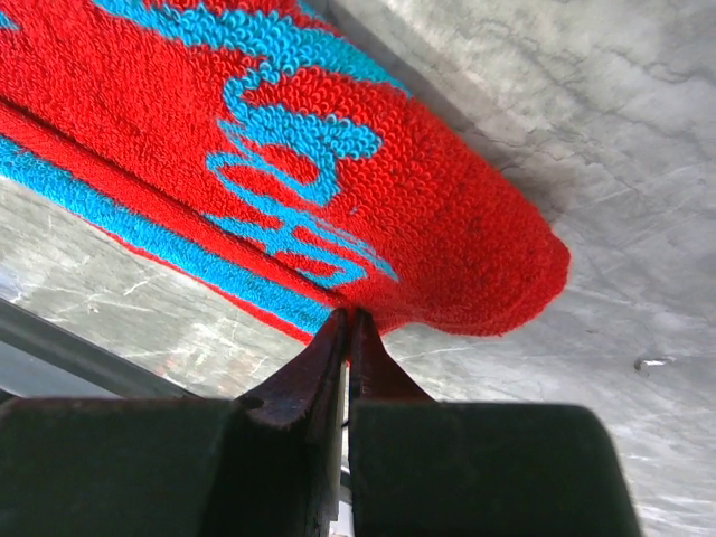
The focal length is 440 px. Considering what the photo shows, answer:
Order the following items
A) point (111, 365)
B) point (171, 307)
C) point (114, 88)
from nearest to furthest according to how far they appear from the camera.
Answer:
1. point (114, 88)
2. point (171, 307)
3. point (111, 365)

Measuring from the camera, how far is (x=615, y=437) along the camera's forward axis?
0.548ft

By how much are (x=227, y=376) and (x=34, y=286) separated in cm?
11.8

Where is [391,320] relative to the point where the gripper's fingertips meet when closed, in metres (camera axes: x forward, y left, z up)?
(-0.011, -0.013, 0.001)

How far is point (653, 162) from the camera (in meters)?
0.08

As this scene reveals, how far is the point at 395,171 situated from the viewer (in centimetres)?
8.8

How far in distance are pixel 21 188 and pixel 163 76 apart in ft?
0.36

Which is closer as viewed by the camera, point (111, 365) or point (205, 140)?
point (205, 140)

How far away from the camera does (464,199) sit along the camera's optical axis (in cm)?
9.0

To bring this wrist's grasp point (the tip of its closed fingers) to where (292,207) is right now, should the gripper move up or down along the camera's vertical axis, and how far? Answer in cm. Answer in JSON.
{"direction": "up", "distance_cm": 3.3}

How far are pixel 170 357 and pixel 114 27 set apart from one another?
21.8 cm

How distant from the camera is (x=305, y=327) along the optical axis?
0.508ft

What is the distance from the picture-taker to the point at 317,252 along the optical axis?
12.3 cm

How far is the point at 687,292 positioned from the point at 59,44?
151mm

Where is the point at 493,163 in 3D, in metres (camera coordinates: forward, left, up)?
(0.090, -0.026, 0.021)

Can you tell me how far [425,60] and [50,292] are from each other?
0.26m

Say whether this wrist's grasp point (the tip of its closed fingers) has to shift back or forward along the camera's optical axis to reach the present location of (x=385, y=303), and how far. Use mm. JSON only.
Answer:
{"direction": "back", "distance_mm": 19}

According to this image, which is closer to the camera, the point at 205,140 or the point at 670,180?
the point at 670,180

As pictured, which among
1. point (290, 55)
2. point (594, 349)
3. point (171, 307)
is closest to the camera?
point (290, 55)

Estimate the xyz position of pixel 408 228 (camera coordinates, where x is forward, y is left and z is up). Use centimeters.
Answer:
(9.8, -0.9, 0.8)

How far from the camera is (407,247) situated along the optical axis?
10.3 cm

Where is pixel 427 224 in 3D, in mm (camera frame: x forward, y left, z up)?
(95, -13, 9)

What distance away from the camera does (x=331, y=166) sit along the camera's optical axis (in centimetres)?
9.2

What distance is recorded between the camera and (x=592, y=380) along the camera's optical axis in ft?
0.46

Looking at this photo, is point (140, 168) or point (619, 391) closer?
point (140, 168)

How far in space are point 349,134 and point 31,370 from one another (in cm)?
49.3

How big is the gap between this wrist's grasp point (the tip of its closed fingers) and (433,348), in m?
0.03
